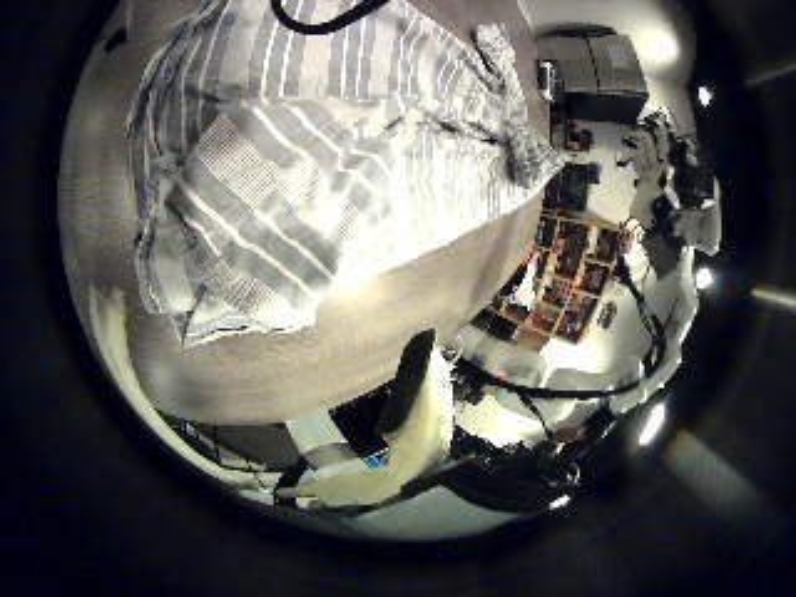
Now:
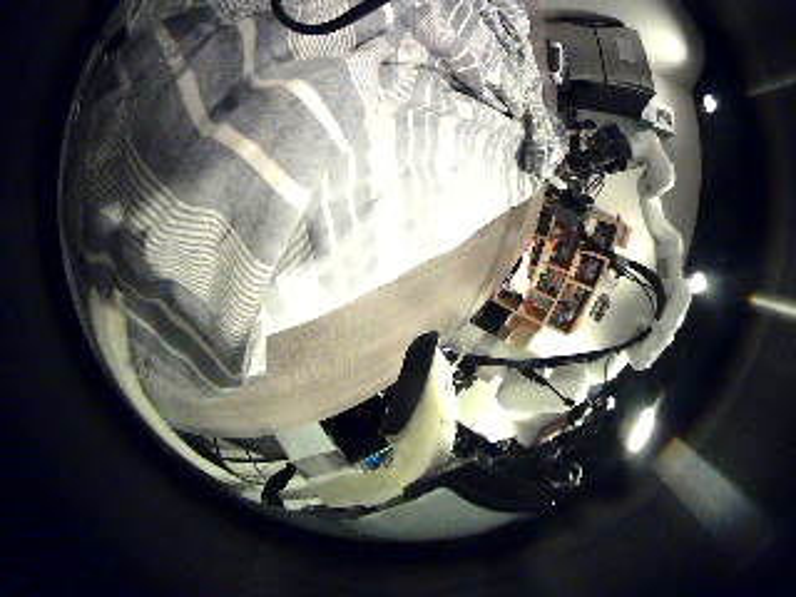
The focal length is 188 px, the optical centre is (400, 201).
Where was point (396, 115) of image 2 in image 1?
[404, 153]
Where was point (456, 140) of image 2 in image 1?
[446, 165]
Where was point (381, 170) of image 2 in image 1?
[397, 186]
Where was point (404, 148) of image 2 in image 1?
[410, 173]
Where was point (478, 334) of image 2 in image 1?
[481, 336]
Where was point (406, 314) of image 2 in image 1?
[413, 300]
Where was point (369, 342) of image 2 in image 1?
[383, 321]
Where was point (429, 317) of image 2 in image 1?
[432, 307]
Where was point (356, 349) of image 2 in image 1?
[374, 327]
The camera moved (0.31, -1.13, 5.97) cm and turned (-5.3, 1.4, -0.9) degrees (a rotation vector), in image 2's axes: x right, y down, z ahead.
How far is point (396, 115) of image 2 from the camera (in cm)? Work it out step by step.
Same point in image 1: (404, 153)
Lens distortion: small
Corrected for the turn = (404, 153) rotated by (5.3, -1.4, 0.9) degrees = (400, 134)
Parallax in y = 134 - 115 = 19 px
Pixels from centre = 134 - 201 = -67 px
Depth = (focal length * move down - pixels from centre * move ahead) / parallax = (188 * (-1.13) - (-67) * 5.97) / 19 = (-212.44 - (-399.99)) / 19 = 187.55 / 19 = 9.9 cm
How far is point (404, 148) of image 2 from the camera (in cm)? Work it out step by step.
Same point in image 1: (410, 173)
Lens distortion: small
Corrected for the turn = (410, 173) rotated by (5.3, -1.4, 0.9) degrees = (406, 155)
Parallax in y = 155 - 148 = 7 px, too small to triangulate
Depth by eye: about 10.1 cm
